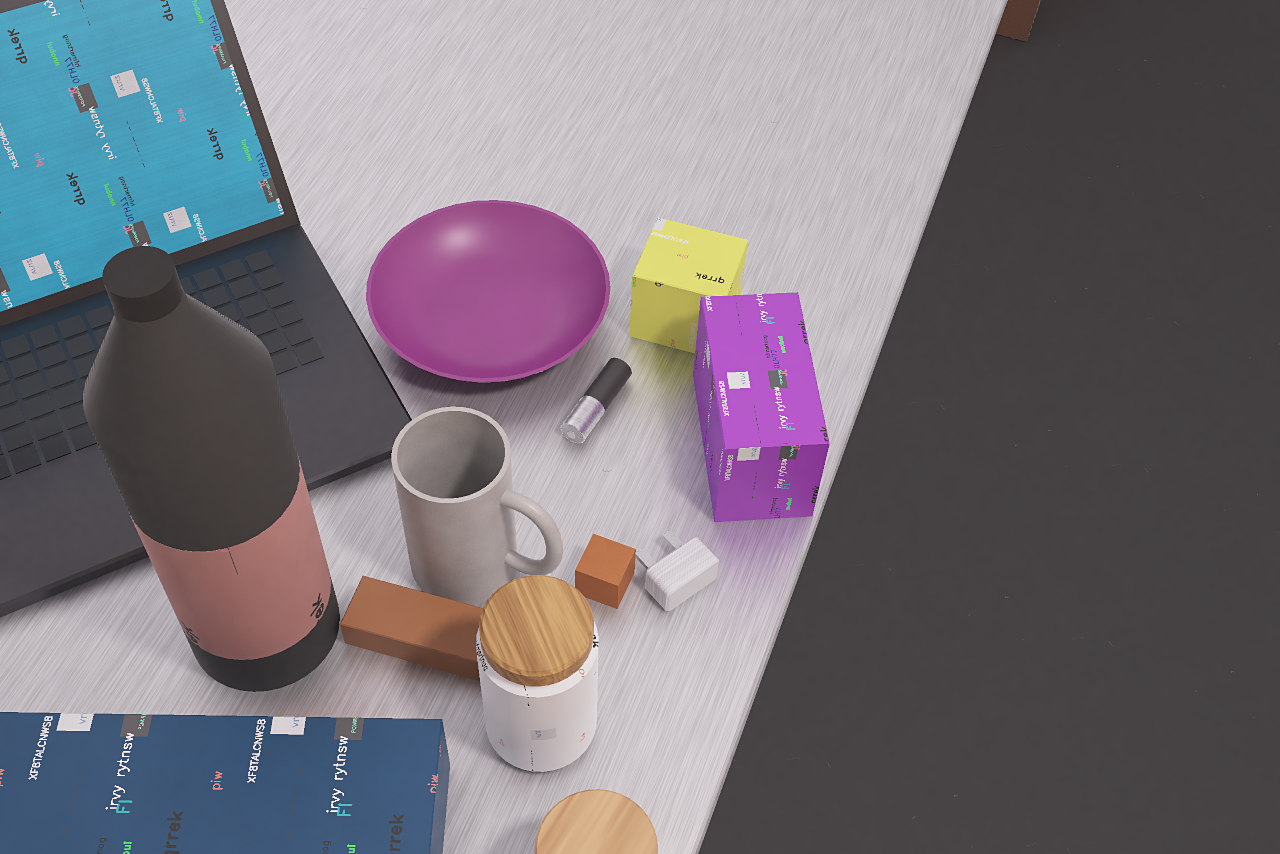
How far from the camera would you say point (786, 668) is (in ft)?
5.474

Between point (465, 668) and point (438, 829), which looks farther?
point (465, 668)

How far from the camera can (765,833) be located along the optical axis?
155.0cm

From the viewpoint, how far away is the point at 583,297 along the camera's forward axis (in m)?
1.010

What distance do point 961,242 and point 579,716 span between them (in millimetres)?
1465

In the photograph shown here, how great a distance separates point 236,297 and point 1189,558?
4.122 feet

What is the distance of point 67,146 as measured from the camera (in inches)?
37.95

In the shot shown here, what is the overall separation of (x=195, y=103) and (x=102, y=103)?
60mm

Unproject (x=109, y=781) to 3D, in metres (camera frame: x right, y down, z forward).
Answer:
(-0.272, 0.182, 0.741)

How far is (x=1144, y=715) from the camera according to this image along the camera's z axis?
1648mm

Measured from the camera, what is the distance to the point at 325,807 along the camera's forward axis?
736 mm

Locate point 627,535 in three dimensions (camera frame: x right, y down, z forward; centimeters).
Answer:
(-0.8, 6.9, 91.2)

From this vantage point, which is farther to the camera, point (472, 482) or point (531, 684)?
point (472, 482)

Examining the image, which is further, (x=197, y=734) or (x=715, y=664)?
(x=715, y=664)

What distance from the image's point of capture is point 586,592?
87.9cm

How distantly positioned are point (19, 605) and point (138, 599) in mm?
68

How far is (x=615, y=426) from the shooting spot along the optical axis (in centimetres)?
96.3
